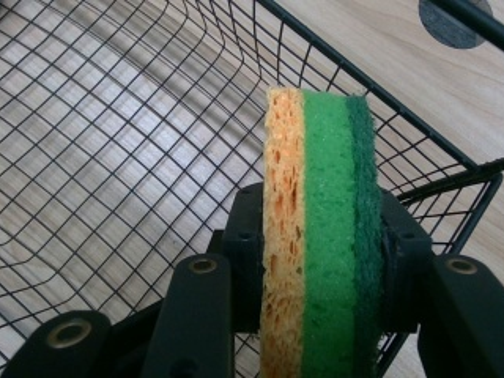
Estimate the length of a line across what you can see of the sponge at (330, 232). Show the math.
True size ≈ 2.5 cm
Opposite edges: (264, 231), (379, 234)
Size in the image = √((379 - 264)² + (234 - 231)²) = 115 px
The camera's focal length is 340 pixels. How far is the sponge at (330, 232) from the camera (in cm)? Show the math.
Distance from the camera = focal length × true size / size in the image = 340 × 2.5 / 115 = 7.4 cm
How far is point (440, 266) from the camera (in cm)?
7.1
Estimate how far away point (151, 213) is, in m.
0.17
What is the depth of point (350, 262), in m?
0.07
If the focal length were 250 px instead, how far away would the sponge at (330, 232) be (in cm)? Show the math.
Distance from the camera = focal length × true size / size in the image = 250 × 2.5 / 115 = 5.4 cm
